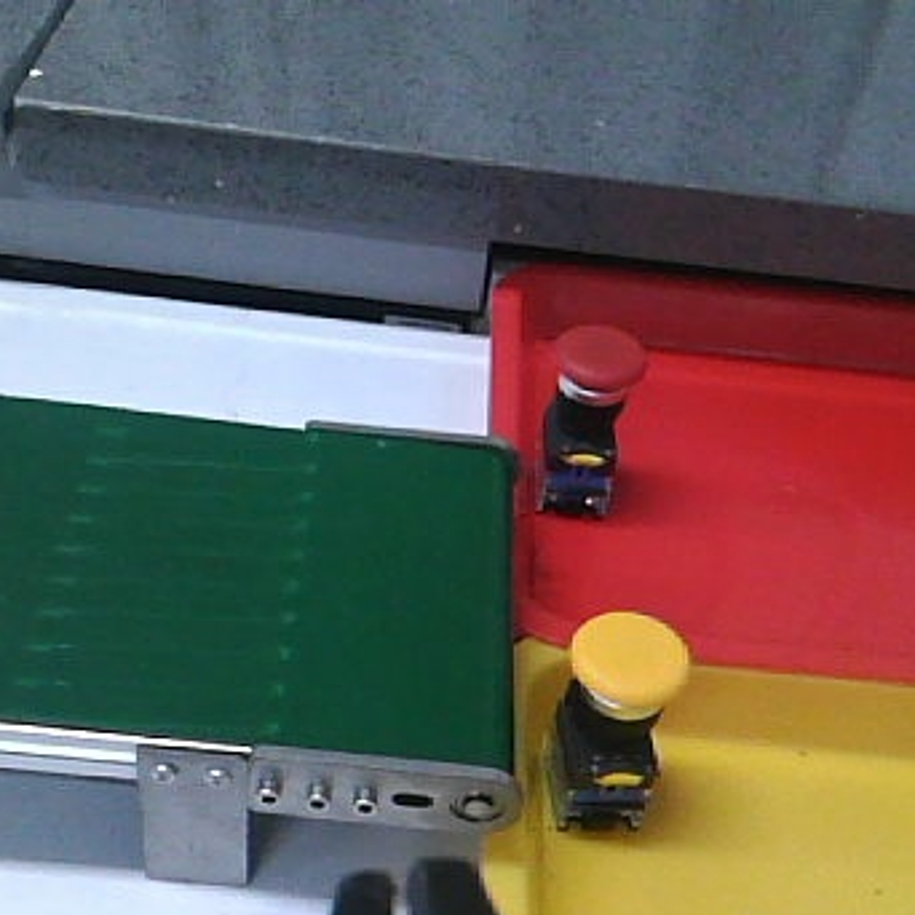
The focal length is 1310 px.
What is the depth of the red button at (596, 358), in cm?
51.8
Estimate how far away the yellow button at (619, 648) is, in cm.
42.1
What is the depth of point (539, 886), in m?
0.437
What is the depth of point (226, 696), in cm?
39.5
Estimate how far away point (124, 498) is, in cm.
44.9
